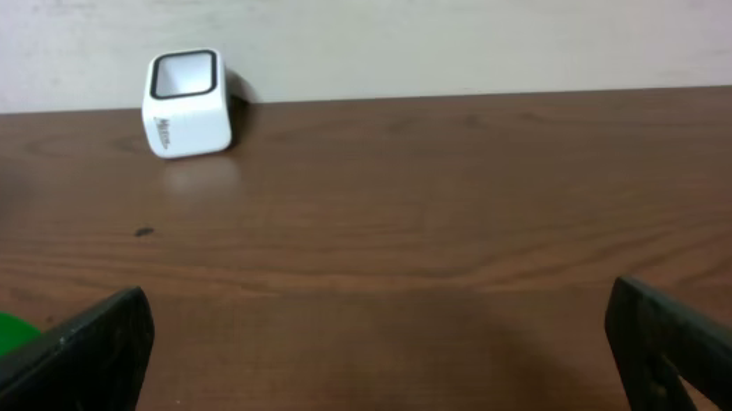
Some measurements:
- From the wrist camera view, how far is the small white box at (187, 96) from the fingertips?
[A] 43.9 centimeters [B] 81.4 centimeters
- A
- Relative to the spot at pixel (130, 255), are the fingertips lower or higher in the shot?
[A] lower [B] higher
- A
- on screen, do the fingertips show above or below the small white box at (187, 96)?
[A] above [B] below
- B
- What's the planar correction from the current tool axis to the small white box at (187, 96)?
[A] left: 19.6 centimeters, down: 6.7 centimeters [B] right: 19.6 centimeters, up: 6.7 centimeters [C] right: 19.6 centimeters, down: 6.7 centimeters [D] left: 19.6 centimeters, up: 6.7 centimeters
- A
